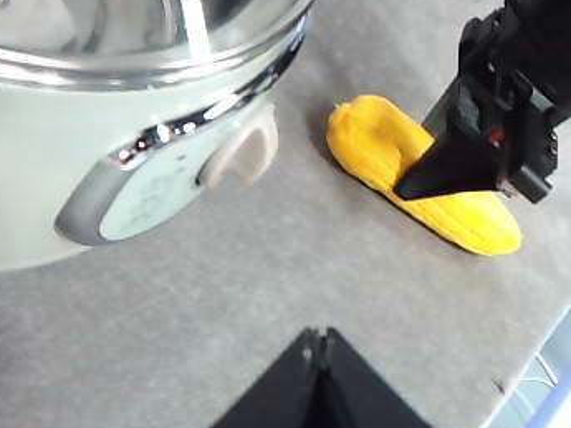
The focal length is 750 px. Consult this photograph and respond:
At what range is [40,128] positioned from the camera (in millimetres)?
192

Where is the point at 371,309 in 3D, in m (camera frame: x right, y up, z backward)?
(0.044, -0.049, -0.384)

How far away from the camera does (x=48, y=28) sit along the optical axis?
0.347 m

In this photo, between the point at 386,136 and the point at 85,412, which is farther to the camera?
the point at 386,136

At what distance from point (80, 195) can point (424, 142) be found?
240 millimetres

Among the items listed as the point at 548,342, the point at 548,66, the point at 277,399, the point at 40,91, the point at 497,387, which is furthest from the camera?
the point at 548,342

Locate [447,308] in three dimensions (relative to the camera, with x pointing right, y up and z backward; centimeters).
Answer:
(9.0, -5.2, -41.3)

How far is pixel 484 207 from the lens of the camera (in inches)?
16.56

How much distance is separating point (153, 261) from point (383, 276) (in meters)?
0.129

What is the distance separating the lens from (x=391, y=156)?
1.337 ft

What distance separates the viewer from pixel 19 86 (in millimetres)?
175

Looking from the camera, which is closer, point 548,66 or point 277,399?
point 277,399

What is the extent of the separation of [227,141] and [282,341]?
13.0 centimetres

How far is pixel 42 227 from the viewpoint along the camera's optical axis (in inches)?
9.45

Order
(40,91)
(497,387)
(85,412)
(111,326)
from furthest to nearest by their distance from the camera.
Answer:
(497,387), (111,326), (85,412), (40,91)

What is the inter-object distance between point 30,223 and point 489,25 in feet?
0.787

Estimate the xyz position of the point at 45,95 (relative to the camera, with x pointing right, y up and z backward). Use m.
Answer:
(-0.056, 0.028, -0.180)

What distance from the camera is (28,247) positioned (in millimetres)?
252

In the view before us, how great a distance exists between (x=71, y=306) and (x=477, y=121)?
0.654 ft

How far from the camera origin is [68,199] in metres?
0.228

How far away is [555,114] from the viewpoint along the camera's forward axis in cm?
35.3

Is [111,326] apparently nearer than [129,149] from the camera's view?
No

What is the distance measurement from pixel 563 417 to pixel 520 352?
0.045m
